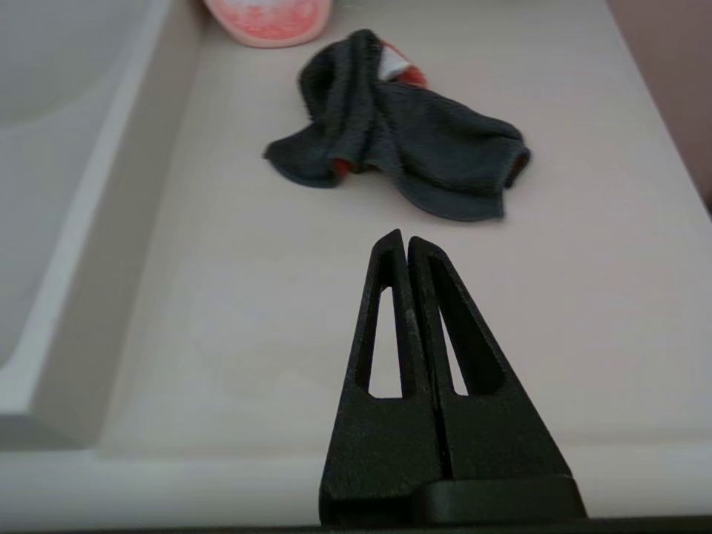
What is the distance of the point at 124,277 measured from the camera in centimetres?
29.2

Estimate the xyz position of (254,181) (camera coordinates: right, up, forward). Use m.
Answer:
(-0.073, 0.061, 0.344)

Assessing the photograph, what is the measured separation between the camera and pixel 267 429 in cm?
25.5

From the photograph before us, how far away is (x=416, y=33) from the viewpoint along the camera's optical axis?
42.1 cm

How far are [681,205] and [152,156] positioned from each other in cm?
36.3

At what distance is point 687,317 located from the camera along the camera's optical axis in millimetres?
274

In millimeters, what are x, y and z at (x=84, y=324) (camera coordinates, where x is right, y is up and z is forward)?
(-143, -30, 256)

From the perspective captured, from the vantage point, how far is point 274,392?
0.871 feet

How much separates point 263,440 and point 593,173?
28.2 centimetres

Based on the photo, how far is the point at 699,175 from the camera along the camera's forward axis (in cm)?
63.8

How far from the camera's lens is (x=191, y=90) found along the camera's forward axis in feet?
1.288

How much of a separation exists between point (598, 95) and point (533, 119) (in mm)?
64

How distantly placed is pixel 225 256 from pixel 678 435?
28.1 cm

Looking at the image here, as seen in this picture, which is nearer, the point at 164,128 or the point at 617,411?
the point at 617,411

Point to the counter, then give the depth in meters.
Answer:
(256, 312), 0.291 meters

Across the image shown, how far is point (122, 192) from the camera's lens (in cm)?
29.4

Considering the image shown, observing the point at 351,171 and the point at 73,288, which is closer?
the point at 73,288
